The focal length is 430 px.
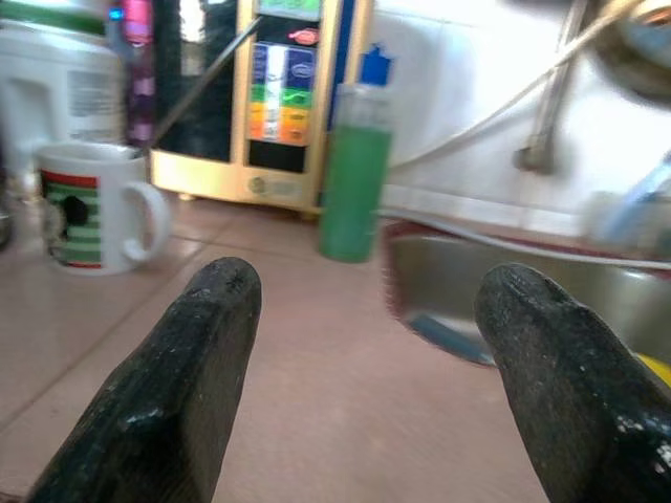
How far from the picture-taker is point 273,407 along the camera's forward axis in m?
0.23

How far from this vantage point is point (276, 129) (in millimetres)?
467

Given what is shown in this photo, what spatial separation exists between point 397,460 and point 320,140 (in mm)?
346

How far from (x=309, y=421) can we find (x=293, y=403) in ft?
0.05

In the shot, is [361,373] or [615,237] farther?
[615,237]

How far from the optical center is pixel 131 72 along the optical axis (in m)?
0.52

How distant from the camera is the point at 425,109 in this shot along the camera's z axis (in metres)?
0.62

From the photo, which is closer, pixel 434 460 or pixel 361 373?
pixel 434 460

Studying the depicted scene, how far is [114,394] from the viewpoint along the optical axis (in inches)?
2.37

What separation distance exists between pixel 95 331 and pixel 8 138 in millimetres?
351

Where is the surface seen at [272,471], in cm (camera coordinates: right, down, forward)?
(-3.0, 10.2, 19.3)

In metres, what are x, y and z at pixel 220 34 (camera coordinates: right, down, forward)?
(-0.121, -0.226, 0.441)

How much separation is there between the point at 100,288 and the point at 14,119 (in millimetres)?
294

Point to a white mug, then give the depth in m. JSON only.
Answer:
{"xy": [92, 205], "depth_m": 0.310}

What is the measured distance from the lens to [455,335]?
504mm

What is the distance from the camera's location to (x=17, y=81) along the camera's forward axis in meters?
0.45

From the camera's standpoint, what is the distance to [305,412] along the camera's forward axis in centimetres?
23.0

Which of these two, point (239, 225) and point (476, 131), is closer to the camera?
point (239, 225)
